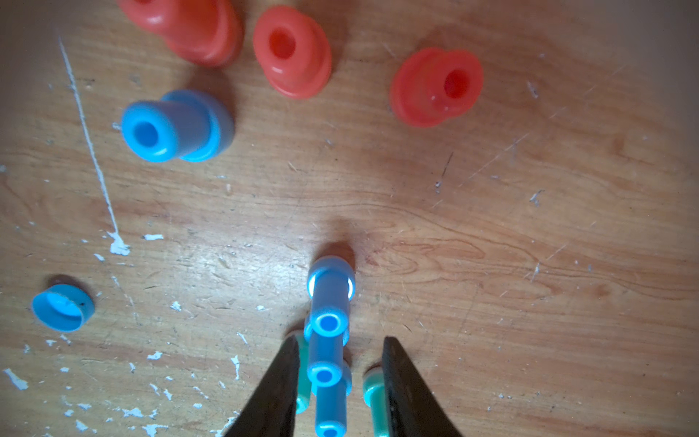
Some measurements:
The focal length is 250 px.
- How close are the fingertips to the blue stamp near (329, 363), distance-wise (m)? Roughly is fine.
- 0.03 meters
